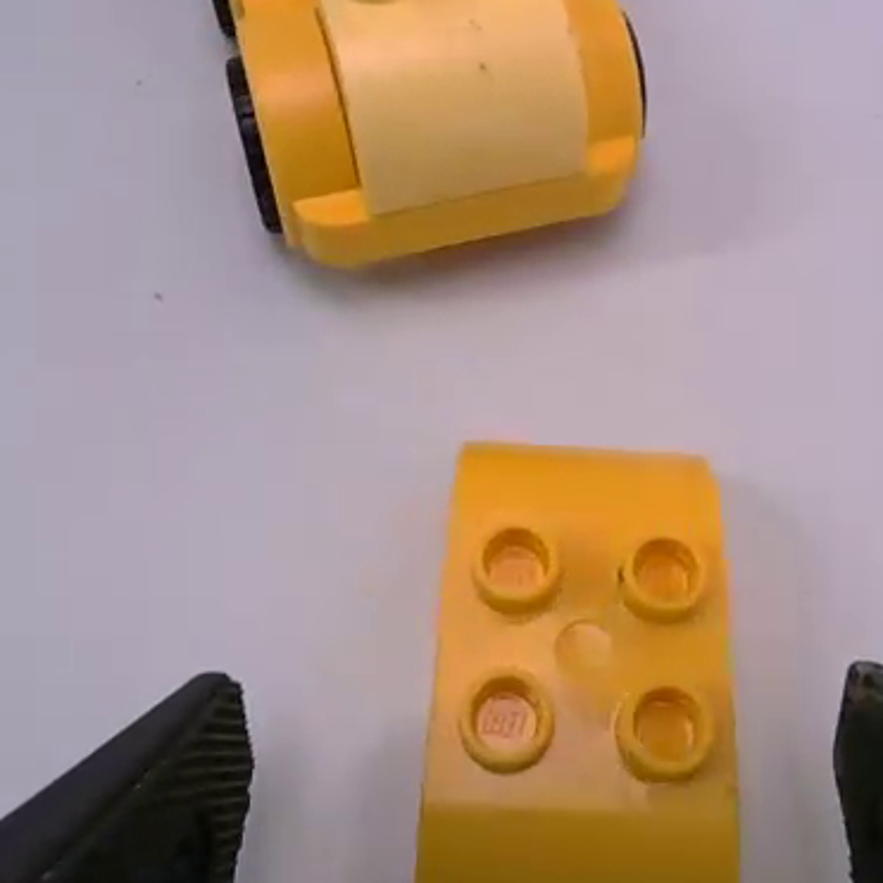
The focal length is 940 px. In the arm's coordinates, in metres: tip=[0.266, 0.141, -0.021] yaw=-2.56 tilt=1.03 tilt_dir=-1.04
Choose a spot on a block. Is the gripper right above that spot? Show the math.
Block: pixel (581, 631)
Going straight down, the gripper lands at: (540, 722)
Gap right in the picture ≈ 0.004 m
Gap up in the picture ≈ 0.008 m
Picture right, in the arm's axes = (cos(yaw), sin(yaw)) = (cos(-2.56), sin(-2.56)) = (-0.836, -0.549)
Picture up, in the arm's axes = (-sin(yaw), cos(yaw)) = (0.549, -0.836)
Move = gap right · picture right + gap up · picture up = 0.004 · (-0.836, -0.549) + 0.008 · (0.549, -0.836) = (0.001, -0.009) m
Target = tip + move = (0.266, 0.141) + (0.001, -0.009) = (0.267, 0.132) m
Length of the move = √(0.001² + (-0.009)²) = 0.009 m
Lined up (within 0.02 m)? 0.009 < 0.02, so yes
